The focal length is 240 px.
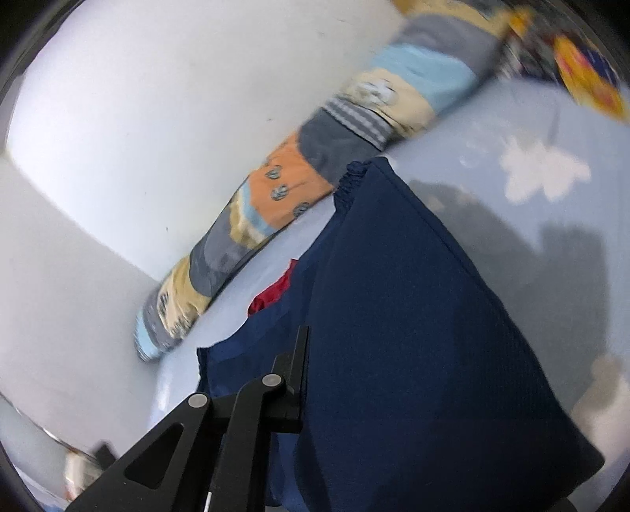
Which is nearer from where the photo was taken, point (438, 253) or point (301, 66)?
point (438, 253)

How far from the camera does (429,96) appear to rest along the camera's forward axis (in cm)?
33.6

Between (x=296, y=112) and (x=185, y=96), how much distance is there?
0.488m

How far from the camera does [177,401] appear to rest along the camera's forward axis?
549mm

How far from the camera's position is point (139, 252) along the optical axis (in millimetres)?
1090

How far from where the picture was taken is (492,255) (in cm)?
19.0

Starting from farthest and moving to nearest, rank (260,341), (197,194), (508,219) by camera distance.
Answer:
1. (197,194)
2. (260,341)
3. (508,219)

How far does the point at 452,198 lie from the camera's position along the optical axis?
10.30 inches

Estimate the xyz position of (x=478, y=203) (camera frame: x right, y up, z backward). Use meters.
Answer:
(0.185, 0.077, -0.228)

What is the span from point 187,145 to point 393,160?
890 mm

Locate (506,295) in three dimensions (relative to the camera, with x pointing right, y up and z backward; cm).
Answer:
(16.3, -2.2, -16.2)

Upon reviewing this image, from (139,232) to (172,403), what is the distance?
3.009ft

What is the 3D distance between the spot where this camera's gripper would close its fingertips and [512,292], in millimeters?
170

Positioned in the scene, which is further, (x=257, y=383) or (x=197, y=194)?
(x=197, y=194)

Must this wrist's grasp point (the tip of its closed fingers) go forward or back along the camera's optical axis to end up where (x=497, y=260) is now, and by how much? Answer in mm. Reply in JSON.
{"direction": "forward", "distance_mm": 54}

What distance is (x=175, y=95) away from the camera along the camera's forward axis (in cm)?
68.3

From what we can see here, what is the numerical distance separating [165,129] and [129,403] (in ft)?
3.856

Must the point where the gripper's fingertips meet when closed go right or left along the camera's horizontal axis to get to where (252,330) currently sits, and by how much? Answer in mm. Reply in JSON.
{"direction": "left", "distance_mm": 111}

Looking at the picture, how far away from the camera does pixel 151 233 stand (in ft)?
3.423

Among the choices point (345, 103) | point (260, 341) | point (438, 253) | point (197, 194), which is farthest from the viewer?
point (197, 194)

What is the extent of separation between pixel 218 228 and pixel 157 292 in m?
0.452

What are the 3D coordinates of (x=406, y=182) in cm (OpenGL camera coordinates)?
(13.8, 13.7, -34.4)

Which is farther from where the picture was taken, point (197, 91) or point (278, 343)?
point (197, 91)

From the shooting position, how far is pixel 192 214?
103.0 centimetres

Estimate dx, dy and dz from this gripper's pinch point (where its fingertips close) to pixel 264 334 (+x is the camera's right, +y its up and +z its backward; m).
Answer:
(-0.083, -0.060, -0.226)

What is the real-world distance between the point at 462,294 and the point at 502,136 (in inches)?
11.41

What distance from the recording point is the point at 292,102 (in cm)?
81.1
